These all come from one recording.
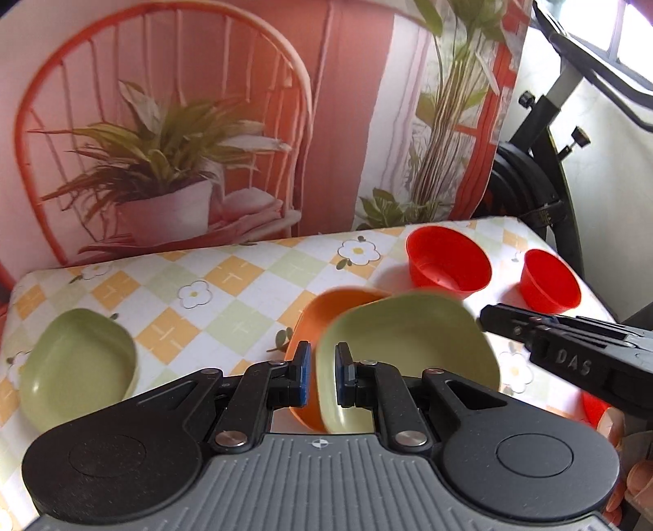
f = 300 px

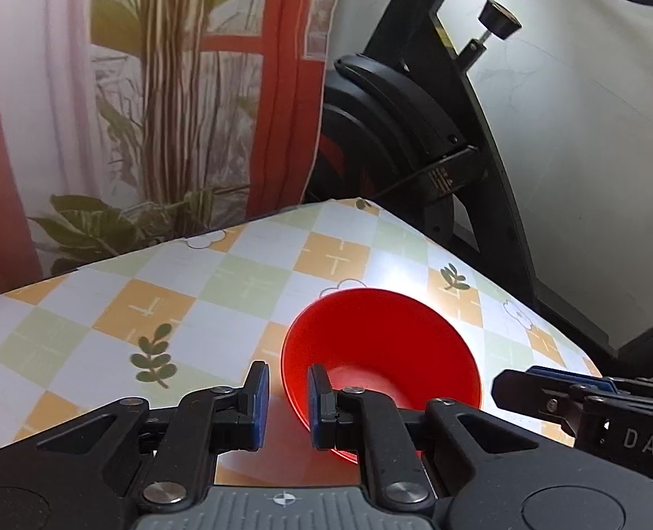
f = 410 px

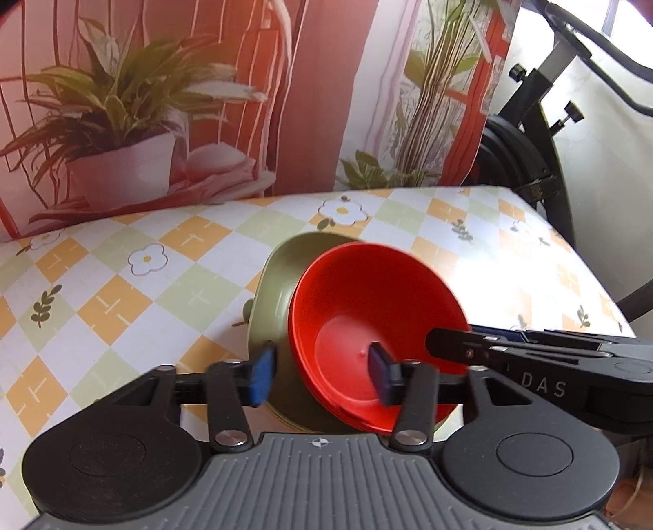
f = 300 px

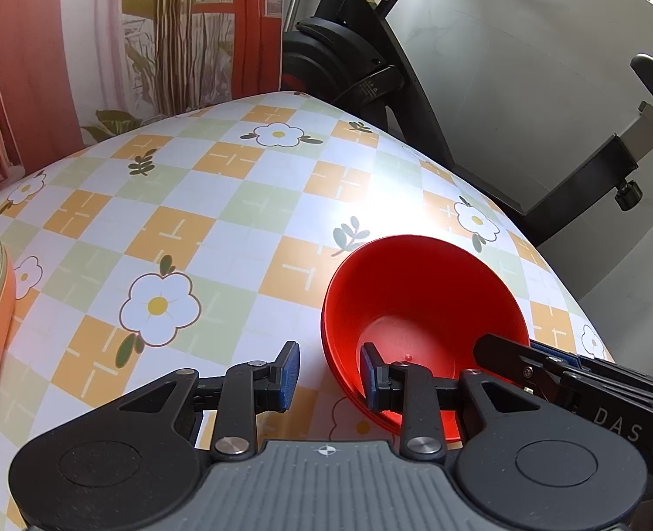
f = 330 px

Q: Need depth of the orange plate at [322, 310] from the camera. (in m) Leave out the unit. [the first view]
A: 0.317
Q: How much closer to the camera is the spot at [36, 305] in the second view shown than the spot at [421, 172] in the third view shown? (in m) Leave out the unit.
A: 0.371
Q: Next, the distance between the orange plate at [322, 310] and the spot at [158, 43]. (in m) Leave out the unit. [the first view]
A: 0.352
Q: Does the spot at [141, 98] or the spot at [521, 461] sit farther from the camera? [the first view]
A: spot at [141, 98]
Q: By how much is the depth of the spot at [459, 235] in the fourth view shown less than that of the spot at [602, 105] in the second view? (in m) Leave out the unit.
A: 0.308
